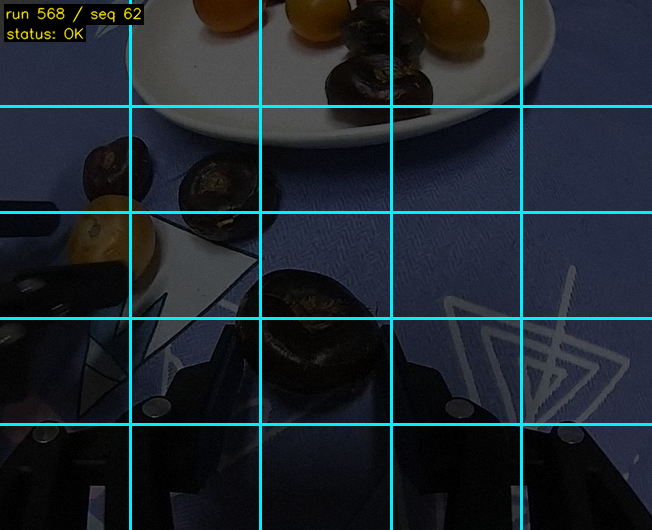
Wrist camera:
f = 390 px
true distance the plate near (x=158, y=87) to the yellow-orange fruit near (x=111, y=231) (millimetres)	85
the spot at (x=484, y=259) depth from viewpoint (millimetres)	143
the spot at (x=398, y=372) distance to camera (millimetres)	94
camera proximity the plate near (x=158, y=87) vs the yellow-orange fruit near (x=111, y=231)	yellow-orange fruit
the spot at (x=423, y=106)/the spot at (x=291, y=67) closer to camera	spot at (x=423, y=106)
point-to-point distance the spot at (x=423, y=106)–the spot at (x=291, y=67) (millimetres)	83
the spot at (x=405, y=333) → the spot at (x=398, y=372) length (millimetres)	46
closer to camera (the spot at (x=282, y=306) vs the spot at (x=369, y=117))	spot at (x=282, y=306)
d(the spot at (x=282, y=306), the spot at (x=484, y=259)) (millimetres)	83
